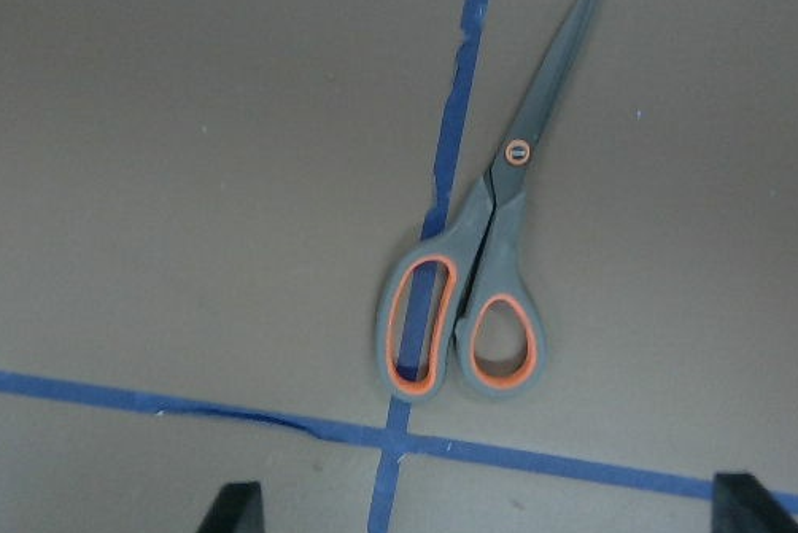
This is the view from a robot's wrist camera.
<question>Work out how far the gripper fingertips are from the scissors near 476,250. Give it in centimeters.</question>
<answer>Right now, the scissors near 476,250 is 16.9 centimeters from the gripper tips.</answer>
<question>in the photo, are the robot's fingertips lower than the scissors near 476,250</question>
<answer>Yes.</answer>
